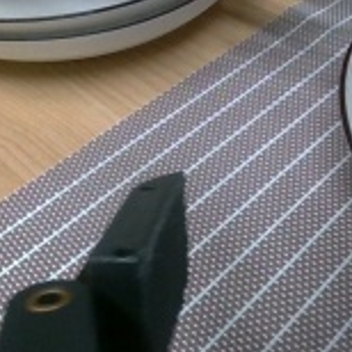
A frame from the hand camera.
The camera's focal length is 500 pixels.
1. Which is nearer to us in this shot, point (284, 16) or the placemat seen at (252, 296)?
the placemat seen at (252, 296)
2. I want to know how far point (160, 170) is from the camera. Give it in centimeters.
roughly 18.3 cm
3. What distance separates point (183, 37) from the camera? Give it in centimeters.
roughly 23.1 cm
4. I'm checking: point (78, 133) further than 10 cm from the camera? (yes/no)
yes
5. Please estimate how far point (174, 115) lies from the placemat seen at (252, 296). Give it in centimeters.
roughly 8.3 cm
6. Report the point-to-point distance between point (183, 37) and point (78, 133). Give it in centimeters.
roughly 7.0 cm
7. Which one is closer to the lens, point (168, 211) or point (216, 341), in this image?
point (168, 211)
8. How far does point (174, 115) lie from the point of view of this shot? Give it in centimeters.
roughly 20.0 cm
